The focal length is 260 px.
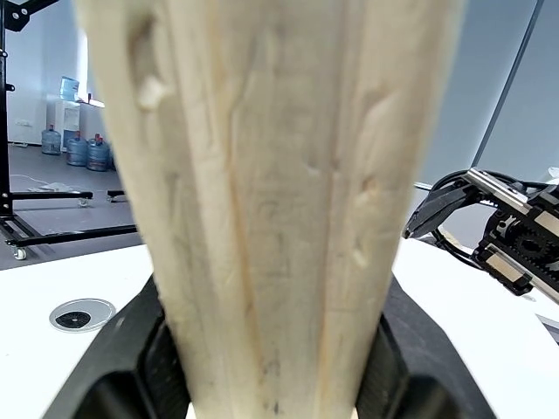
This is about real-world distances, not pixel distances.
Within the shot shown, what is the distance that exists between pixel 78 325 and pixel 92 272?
10.4 cm

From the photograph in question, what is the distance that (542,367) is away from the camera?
0.404 m

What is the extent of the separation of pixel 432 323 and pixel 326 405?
0.103 ft

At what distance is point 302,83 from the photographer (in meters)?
0.035

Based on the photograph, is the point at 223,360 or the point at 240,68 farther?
the point at 223,360

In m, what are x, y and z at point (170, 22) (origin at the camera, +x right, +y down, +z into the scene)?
(-0.013, -0.026, 0.033)

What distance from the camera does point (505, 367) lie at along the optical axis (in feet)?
1.257

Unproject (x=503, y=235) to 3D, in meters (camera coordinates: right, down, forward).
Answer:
(0.139, 0.004, 0.165)

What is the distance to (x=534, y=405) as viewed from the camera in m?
0.320

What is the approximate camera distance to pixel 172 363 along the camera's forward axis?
0.187 feet

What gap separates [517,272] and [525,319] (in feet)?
1.890

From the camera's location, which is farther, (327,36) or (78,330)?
(78,330)

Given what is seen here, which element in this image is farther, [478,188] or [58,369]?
[58,369]

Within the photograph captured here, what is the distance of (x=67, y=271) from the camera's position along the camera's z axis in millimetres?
341

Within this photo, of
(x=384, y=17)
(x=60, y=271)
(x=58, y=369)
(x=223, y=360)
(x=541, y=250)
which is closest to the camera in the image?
(x=384, y=17)

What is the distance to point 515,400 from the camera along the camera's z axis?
32.3 cm

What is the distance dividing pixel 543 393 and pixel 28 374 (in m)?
0.584

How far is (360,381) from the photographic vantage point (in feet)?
0.200

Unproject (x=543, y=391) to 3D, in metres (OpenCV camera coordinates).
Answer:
(0.360, 0.222, 0.351)

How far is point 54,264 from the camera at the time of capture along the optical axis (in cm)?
34.5

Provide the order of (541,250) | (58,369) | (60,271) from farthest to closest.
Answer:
(60,271) → (58,369) → (541,250)

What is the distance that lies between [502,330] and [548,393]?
0.157m
